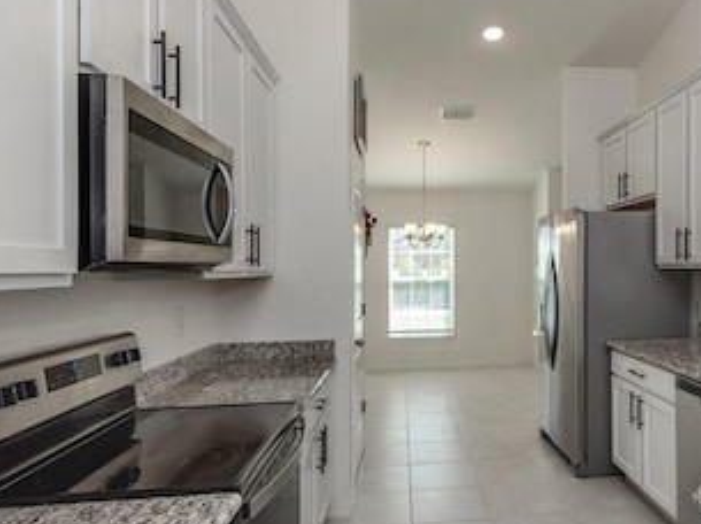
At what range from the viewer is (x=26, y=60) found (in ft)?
3.80

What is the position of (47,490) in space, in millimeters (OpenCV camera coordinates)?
(-579, 472, 1332)

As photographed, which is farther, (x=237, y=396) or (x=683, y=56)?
(x=683, y=56)

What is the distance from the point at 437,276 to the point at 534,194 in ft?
6.31

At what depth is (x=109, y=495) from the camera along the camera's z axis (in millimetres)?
1261

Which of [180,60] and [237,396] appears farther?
[237,396]

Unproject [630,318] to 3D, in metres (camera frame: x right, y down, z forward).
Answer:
(1.83, 0.37, 3.30)

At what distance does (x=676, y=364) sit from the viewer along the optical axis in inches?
95.8

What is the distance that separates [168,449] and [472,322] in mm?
7006

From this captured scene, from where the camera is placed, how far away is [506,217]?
27.1ft

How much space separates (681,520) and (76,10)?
9.28ft

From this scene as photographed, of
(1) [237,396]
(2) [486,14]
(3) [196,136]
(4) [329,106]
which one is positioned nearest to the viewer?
(3) [196,136]

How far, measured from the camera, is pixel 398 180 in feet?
26.6

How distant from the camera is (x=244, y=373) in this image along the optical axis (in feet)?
8.93

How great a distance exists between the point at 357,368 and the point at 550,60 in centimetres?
291

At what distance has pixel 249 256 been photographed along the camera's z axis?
254 cm

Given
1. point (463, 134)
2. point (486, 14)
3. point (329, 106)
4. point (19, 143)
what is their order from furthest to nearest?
point (463, 134) > point (486, 14) > point (329, 106) > point (19, 143)

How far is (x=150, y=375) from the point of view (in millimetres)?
2324

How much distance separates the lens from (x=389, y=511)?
10.4 feet

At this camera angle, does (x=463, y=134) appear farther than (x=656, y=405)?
Yes

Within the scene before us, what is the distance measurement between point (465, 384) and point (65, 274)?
6.09m

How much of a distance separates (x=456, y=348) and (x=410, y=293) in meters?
1.08

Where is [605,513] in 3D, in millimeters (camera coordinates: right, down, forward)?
(1406, 1390, 2778)
